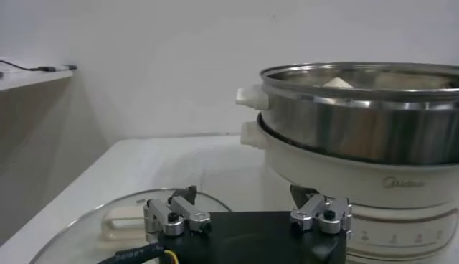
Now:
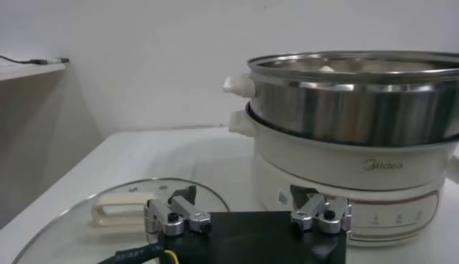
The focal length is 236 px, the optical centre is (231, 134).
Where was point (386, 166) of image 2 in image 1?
[407, 184]
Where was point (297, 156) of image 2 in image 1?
[313, 171]
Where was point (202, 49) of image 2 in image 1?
[210, 58]
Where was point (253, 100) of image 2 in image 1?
[265, 113]
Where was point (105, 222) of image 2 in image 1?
[114, 235]
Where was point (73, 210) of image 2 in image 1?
[80, 221]
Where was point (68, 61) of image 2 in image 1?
[76, 68]
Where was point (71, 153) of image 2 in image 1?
[76, 160]
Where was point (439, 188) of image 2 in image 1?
[457, 207]
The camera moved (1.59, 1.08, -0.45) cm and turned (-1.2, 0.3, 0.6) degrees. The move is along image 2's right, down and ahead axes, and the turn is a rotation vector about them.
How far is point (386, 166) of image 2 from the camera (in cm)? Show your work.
Same point in image 1: (407, 184)
Lens distortion: small
With the camera's turn undone = (407, 184) rotated by (1.2, -0.3, -0.6) degrees = (405, 177)
Parallax in x = 405 - 386 = 19 px
Pixels from centre = 405 - 231 = 174 px
Depth = (focal length × move right - pixels from centre × move ahead) / parallax = (236 × 1.59 - 174 × (-0.45)) / 19 = (375.24 - (-78.3)) / 19 = 453.54 / 19 = 23.9 cm
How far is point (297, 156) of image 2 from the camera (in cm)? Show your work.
Same point in image 1: (313, 171)
Lens distortion: small
With the camera's turn undone = (313, 171) rotated by (1.2, -0.3, -0.6) degrees = (312, 165)
Parallax in x = 312 - 297 = 15 px
Pixels from centre = 312 - 231 = 81 px
Depth = (focal length × move right - pixels from centre × move ahead) / parallax = (236 × 1.59 - 81 × (-0.45)) / 15 = (375.24 - (-36.45)) / 15 = 411.69 / 15 = 27.4 cm
